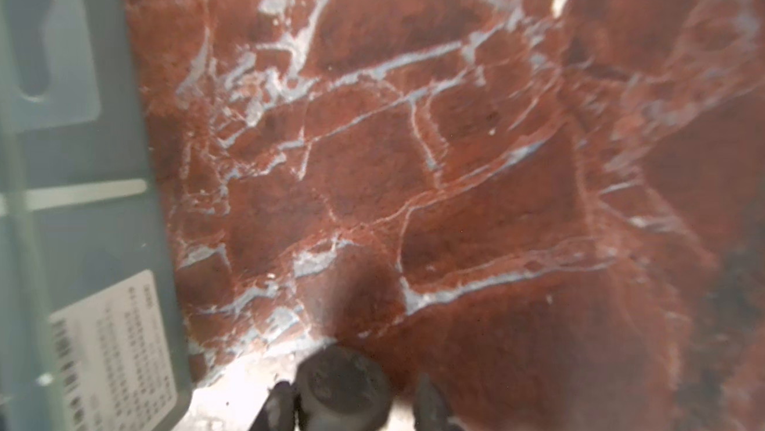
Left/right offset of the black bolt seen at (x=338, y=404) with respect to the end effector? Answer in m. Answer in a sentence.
To line the gripper up with the black bolt seen at (x=338, y=404), it needs to move 0.002m left.
